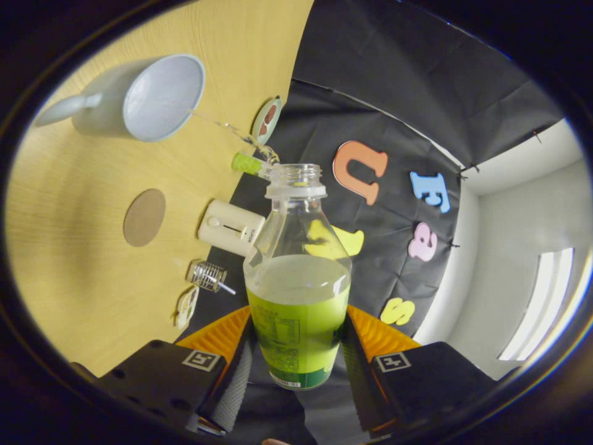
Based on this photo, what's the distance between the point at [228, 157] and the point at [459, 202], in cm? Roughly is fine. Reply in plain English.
Just about 150 centimetres.

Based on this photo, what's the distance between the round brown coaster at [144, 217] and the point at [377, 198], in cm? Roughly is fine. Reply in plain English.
Just about 96 centimetres.

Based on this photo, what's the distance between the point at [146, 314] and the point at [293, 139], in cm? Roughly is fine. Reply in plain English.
Just about 93 centimetres.

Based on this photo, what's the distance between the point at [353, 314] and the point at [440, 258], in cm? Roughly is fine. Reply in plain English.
Just about 131 centimetres.

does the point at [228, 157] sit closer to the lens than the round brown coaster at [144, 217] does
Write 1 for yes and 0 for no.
0

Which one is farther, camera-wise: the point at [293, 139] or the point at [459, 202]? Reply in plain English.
The farther one is the point at [459, 202].

